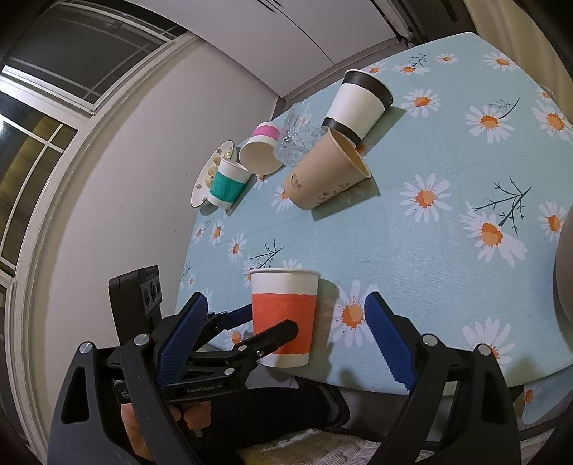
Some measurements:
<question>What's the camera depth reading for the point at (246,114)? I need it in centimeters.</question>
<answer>120 centimetres</answer>
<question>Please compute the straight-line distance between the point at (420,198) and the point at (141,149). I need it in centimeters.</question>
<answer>95 centimetres</answer>
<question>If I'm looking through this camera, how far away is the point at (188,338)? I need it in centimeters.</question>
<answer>9 centimetres</answer>
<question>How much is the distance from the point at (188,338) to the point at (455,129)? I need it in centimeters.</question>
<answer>30 centimetres</answer>
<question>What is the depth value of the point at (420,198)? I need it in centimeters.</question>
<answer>18 centimetres</answer>
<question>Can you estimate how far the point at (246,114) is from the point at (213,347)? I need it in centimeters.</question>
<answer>130 centimetres</answer>
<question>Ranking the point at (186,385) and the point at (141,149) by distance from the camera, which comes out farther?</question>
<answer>the point at (141,149)</answer>
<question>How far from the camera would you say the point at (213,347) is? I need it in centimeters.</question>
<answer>34 centimetres</answer>
